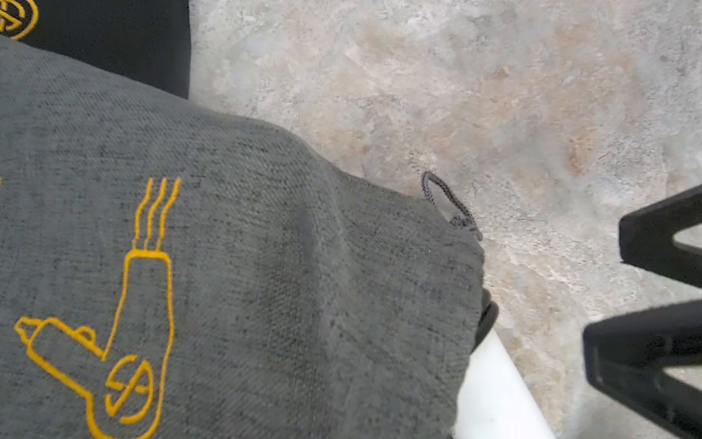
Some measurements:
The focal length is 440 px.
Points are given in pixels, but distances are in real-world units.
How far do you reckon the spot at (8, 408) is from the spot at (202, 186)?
My estimate is 8.9 cm.

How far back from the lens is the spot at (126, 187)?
15.8 cm, roughly.

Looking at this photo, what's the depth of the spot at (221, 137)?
Somewhere near 15.8 cm.

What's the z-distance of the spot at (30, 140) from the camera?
Close to 16.7 cm.

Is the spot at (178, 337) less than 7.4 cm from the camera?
no

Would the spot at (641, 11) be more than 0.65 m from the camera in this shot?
no

